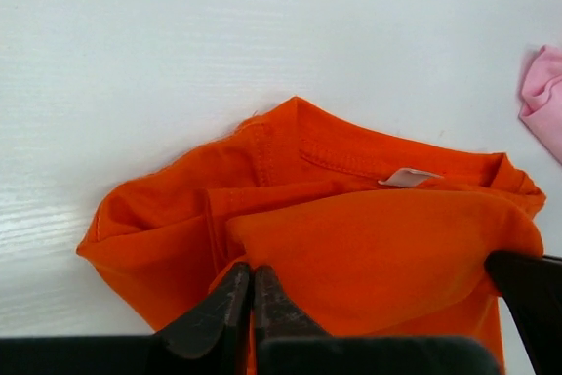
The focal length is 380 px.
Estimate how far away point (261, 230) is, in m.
0.160
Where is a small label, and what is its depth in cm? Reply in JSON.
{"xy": [407, 177], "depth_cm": 23.8}
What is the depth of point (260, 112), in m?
0.212
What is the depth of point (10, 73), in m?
0.166
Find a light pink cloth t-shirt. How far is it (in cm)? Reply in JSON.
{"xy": [550, 92], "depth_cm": 29.0}
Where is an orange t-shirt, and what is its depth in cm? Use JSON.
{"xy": [379, 260], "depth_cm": 17.8}
